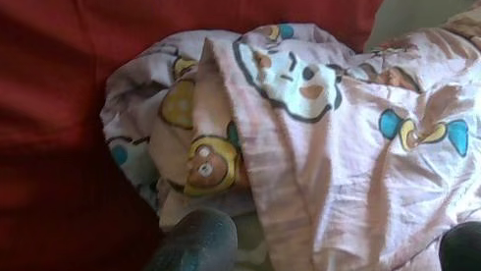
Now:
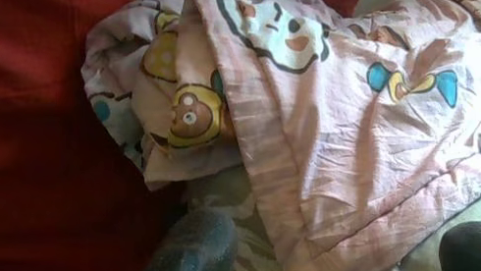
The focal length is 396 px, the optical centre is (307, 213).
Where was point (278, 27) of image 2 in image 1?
[292, 76]
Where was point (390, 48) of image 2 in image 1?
[401, 92]
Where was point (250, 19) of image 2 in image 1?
[266, 70]
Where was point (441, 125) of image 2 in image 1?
[452, 175]
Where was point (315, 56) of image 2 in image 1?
[329, 106]
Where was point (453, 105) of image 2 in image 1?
[463, 154]
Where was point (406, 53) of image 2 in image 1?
[418, 96]
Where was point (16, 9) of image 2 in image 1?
[43, 61]
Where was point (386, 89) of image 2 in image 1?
[398, 138]
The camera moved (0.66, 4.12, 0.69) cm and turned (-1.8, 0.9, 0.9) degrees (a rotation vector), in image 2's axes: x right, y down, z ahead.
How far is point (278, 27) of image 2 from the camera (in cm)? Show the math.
Match in image 1: (292, 76)
Lens distortion: small
With the camera's turn undone = (292, 76) rotated by (1.8, -0.9, -0.9) degrees = (283, 62)
Disparity in y = 62 − 27 = 35 px
Pixels from centre = 62 − 213 = -151 px
Depth = (focal length × move down − pixels from centre × move ahead) ÷ disparity = (396 × 4.12 − (-151) × 0.69) ÷ 35 = (1631.52 − (-104.19)) ÷ 35 = 1735.71 ÷ 35 = 49.6 cm
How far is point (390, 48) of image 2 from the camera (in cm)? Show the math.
Match in image 1: (401, 92)
Lens distortion: small
With the camera's turn undone = (401, 92) rotated by (1.8, -0.9, -0.9) degrees = (393, 77)
Disparity in y = 77 − 48 = 29 px
Pixels from centre = 77 − 213 = -136 px
Depth = (focal length × move down − pixels from centre × move ahead) ÷ disparity = (396 × 4.12 − (-136) × 0.69) ÷ 29 = (1631.52 − (-93.84)) ÷ 29 = 1725.36 ÷ 29 = 59.5 cm
